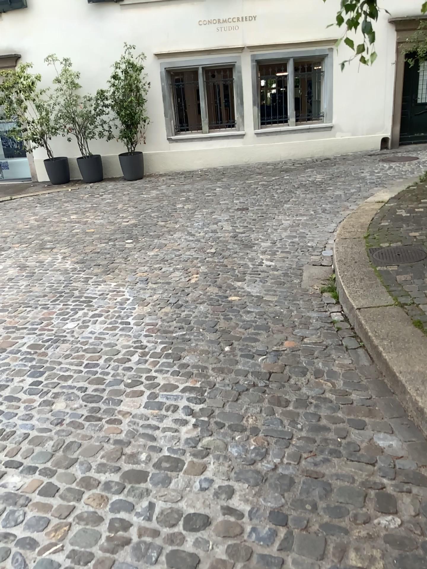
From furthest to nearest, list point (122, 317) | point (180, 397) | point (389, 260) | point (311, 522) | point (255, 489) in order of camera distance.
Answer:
point (389, 260) → point (122, 317) → point (180, 397) → point (255, 489) → point (311, 522)

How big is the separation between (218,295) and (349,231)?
178 cm

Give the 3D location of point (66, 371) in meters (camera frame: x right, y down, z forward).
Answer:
(-0.94, 0.60, 3.06)

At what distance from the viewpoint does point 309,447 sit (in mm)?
2160

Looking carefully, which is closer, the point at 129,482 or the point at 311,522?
the point at 311,522

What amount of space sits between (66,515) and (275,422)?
3.40ft

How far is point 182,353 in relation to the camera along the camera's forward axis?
3115 millimetres

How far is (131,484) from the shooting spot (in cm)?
205

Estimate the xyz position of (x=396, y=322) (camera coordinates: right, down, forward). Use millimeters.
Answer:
(1167, 281, 3012)

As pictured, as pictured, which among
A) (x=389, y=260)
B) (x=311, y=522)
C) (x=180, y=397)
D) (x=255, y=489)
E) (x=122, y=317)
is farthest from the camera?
(x=389, y=260)

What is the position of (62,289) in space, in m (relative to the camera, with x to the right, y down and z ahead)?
(-1.43, 0.10, 4.49)

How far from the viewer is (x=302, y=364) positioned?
2.88m

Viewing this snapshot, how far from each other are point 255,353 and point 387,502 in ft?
4.39

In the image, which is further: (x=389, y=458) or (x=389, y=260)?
(x=389, y=260)

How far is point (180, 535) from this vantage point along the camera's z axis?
1772 millimetres

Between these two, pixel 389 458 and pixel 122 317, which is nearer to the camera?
pixel 389 458

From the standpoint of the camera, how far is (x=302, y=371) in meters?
2.81

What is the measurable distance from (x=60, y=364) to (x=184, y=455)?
4.39ft

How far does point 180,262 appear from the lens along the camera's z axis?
4926mm

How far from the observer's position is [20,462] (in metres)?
2.25

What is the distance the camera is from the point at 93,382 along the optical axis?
2.89 metres

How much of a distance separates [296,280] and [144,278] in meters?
1.44

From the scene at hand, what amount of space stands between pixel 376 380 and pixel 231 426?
884mm
